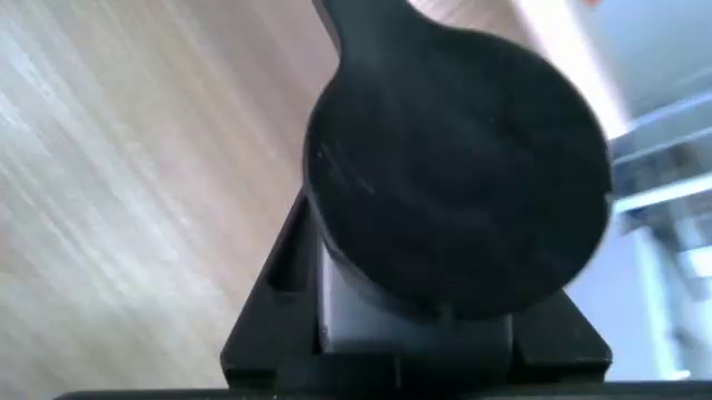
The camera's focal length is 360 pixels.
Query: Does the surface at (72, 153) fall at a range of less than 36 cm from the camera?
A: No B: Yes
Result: B
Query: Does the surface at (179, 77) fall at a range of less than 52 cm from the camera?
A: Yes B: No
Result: A
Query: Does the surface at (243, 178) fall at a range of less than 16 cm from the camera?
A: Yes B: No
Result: B
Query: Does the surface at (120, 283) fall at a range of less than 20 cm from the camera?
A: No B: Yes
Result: A
